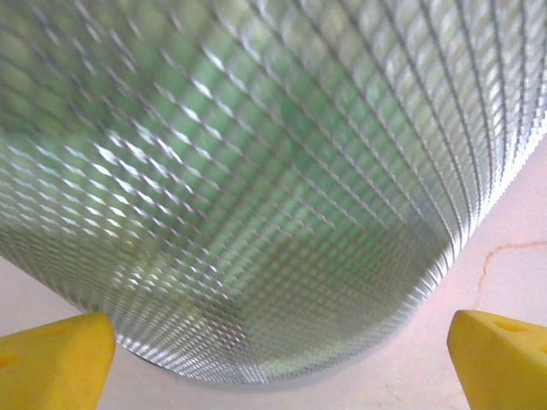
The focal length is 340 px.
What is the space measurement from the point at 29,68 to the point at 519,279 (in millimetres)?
216

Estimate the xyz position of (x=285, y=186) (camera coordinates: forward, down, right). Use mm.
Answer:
(69, -4, 2)

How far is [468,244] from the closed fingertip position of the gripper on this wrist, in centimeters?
14.8

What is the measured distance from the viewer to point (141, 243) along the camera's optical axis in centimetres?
7.6

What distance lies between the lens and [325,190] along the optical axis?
0.237 ft

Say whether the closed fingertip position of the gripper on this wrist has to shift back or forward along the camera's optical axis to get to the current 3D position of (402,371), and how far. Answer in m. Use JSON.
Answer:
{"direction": "forward", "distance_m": 0.059}

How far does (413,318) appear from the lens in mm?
168

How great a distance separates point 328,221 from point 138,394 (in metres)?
0.134

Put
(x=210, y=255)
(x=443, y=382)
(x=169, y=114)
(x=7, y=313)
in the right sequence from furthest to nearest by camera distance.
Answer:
(x=7, y=313), (x=443, y=382), (x=210, y=255), (x=169, y=114)

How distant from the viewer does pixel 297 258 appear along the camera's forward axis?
0.085 metres

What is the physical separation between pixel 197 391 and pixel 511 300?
160 mm

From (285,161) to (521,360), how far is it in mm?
62

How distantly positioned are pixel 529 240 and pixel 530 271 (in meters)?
0.022

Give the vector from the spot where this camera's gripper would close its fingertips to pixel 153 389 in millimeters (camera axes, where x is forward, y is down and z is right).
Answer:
(61, 51, -57)

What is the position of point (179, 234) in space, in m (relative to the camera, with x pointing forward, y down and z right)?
(0.074, 0.007, -0.021)

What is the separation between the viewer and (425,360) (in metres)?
0.155

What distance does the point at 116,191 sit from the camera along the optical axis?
0.065 meters

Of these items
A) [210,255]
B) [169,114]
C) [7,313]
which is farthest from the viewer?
[7,313]

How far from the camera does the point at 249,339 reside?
109 mm

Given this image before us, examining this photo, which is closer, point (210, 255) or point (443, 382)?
point (210, 255)

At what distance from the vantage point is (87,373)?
84 millimetres

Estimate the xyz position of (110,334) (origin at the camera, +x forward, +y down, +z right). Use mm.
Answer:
(94, 37, -46)

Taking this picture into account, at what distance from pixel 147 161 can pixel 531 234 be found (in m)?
0.218

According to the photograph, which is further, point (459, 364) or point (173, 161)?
point (459, 364)

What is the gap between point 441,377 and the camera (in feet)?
0.490

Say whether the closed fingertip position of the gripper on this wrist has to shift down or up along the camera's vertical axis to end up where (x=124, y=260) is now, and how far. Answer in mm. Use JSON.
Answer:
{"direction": "up", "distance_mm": 21}

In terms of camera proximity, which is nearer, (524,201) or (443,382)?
(443,382)
